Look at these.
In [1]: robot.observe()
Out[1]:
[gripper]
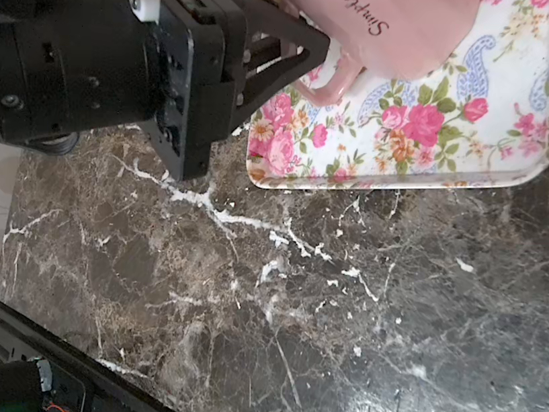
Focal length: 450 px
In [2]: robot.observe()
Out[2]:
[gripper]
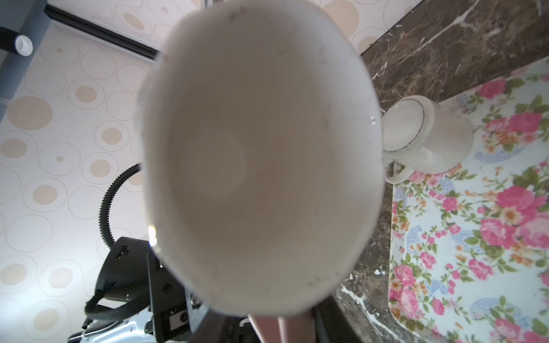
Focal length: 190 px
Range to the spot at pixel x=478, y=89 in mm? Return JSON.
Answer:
{"value_mm": 244}
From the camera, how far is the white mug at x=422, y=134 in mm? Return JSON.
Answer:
{"value_mm": 228}
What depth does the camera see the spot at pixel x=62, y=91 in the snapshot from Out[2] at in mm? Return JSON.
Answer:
{"value_mm": 637}
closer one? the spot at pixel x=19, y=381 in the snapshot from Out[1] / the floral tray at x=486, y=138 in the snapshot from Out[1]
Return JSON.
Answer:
{"value": "floral tray at x=486, y=138 in the snapshot from Out[1]"}
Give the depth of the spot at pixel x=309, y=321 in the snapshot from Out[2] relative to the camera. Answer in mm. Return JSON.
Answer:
{"value_mm": 68}
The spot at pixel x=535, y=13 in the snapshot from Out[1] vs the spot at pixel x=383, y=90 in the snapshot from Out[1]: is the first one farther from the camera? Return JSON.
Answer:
{"value": false}
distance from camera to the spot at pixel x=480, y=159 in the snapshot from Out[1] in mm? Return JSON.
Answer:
{"value_mm": 228}
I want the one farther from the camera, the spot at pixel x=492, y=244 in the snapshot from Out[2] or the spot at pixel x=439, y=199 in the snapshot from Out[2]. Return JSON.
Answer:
{"value": "spot at pixel x=439, y=199 in the snapshot from Out[2]"}
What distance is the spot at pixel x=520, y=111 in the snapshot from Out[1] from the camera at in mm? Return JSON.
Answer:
{"value_mm": 216}
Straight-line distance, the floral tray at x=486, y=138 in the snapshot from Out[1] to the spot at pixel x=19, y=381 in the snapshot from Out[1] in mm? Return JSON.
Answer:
{"value_mm": 503}
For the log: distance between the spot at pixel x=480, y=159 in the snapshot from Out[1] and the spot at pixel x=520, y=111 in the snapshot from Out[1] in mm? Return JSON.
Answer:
{"value_mm": 30}
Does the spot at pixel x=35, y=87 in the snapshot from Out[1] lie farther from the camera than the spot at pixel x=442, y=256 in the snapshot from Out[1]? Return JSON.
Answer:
{"value": false}
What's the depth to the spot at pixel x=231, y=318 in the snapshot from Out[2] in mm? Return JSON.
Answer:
{"value_mm": 69}
